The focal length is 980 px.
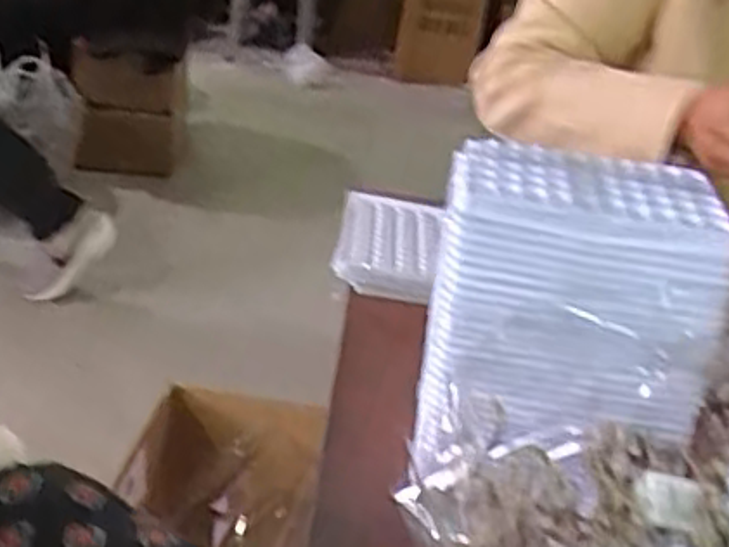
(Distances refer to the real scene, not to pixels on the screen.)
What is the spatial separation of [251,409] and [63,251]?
0.796 m

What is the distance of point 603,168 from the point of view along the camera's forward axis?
0.481 m

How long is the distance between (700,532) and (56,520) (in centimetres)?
22.9

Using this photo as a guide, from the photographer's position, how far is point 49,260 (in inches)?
76.41

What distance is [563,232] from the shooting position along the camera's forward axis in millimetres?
440

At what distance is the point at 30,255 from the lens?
6.553 ft

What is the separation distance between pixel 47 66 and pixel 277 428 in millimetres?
1451

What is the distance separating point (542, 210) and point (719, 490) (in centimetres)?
13.9

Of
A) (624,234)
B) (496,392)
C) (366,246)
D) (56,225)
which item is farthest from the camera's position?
(56,225)

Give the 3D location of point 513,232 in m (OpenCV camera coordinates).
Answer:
(0.067, -0.018, 0.446)

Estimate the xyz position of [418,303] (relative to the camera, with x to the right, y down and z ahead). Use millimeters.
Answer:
(37, 21, 673)

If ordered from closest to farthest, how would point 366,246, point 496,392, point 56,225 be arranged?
point 496,392 → point 366,246 → point 56,225

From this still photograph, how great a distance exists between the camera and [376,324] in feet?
2.193

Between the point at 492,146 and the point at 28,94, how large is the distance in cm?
204.0

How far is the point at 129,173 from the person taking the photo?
8.808 ft

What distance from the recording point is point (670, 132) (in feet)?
2.956

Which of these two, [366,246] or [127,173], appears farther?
[127,173]

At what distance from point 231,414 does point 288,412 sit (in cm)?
9.3

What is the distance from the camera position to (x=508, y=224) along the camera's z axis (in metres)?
0.444

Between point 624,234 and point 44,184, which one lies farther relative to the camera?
point 44,184

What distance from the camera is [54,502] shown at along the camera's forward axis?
307 mm

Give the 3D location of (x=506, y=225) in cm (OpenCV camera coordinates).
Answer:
(6.4, -2.1, 44.4)

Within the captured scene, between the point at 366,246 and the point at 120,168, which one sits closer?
the point at 366,246
